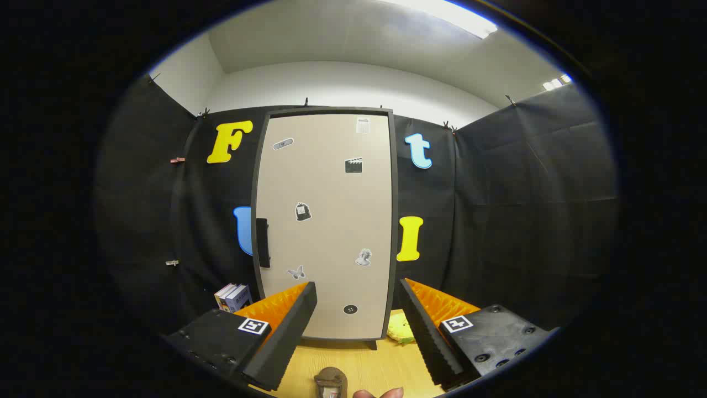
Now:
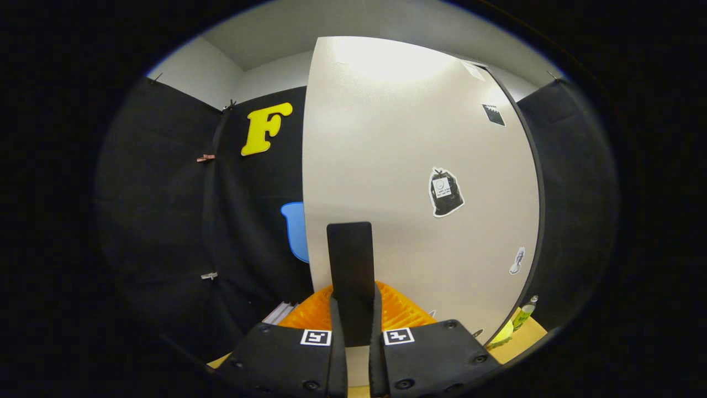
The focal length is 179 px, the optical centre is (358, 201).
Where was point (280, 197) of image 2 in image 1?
[233, 201]
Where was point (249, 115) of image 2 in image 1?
[218, 127]
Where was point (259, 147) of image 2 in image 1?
[221, 158]
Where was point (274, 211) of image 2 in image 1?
[228, 212]
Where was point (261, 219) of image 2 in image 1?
[216, 218]
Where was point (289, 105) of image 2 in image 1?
[251, 123]
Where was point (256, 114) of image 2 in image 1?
[223, 127]
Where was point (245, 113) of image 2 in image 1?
[215, 124]
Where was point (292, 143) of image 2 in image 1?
[248, 160]
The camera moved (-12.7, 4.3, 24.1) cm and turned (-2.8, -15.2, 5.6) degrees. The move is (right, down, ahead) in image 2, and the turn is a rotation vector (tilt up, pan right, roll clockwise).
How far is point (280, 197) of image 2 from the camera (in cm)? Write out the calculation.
Match in image 1: (233, 201)
Lens distortion: too large to triangulate
Depth by eye ≈ 79.1 cm
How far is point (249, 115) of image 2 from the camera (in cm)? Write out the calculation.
Match in image 1: (218, 127)
Lens distortion: too large to triangulate
Depth by eye ≈ 80.3 cm
